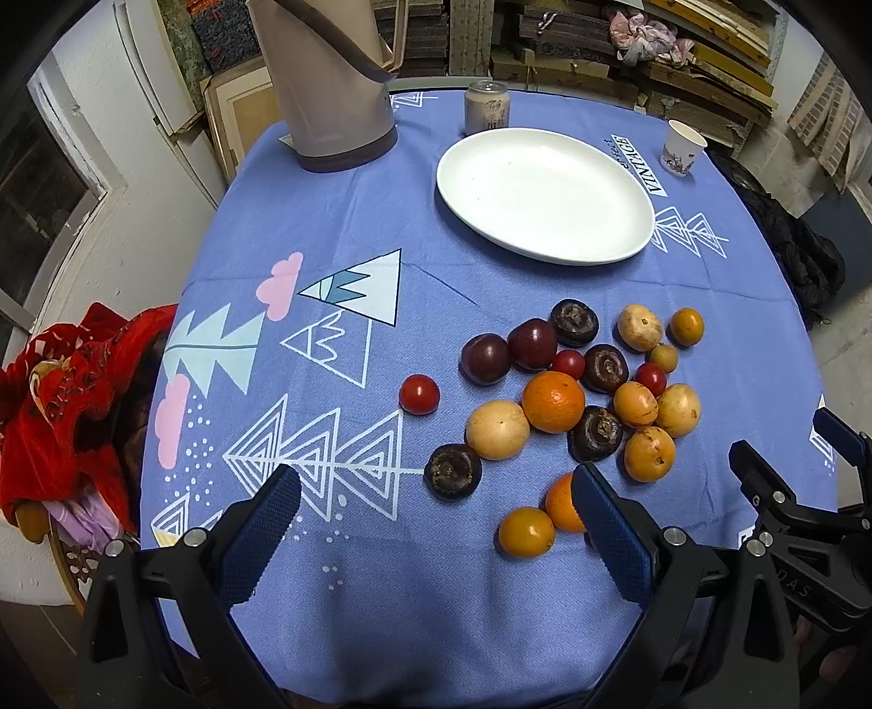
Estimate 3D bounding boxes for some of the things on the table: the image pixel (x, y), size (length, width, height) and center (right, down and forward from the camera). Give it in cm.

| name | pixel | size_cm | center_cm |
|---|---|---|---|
| orange fruit | [553, 402] | [4.5, 4.1, 3.8] | [8.5, 3.8, 23.7] |
| pale yellow fruit | [497, 430] | [4.3, 4.1, 2.9] | [4.4, 5.6, 23.6] |
| red cherry tomato | [419, 395] | [2.8, 2.7, 2.3] | [-1.2, 3.3, 25.4] |
| orange fruit | [687, 325] | [3.4, 3.3, 3.0] | [24.2, -2.7, 26.1] |
| pale yellow fruit | [641, 329] | [4.2, 3.8, 2.6] | [18.1, -2.4, 26.6] |

